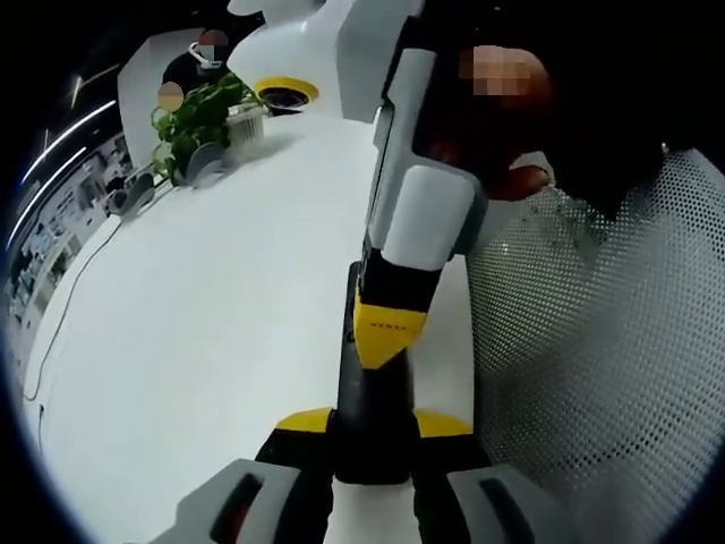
A straight line from the white table at (204, 339) to the white pot at (244, 120) would be 484 mm long.
Looking through the camera, the white table at (204, 339) is about 151 mm away.
From the lens, the white pot at (244, 120) is about 366 mm away.
distance from the long black remote control at (360, 391) to the spot at pixel (257, 154) is roughly 590 mm
